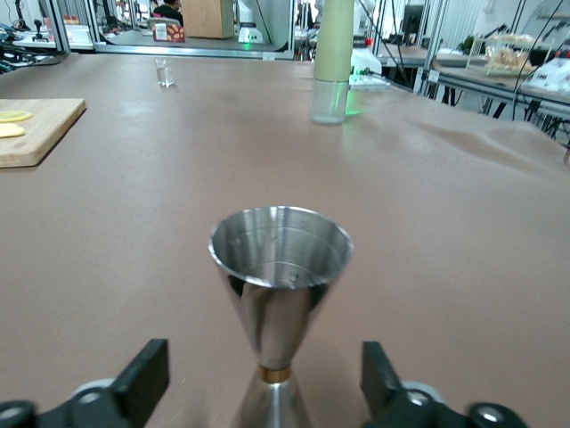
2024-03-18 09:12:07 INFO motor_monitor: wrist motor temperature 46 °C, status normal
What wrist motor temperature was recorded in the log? 46 °C
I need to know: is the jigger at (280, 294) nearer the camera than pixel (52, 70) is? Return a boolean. true
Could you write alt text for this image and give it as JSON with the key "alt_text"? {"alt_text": "Close view of a metal jigger between two black gripper fingers on a brown table, with a busy workspace in the background"}
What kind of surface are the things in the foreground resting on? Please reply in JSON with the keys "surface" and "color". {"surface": "smooth tabletop", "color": "brown"}
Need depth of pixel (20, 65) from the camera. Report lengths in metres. 1.186 metres
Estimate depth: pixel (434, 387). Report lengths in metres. 0.193 metres
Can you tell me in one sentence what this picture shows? A shiny metal jigger stands between the dark jaws of a gripper on a brown table, with a wooden board, small clear containers and a cluttered workspace farther back.
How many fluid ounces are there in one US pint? One US pint contains 16 US fluid ounces.
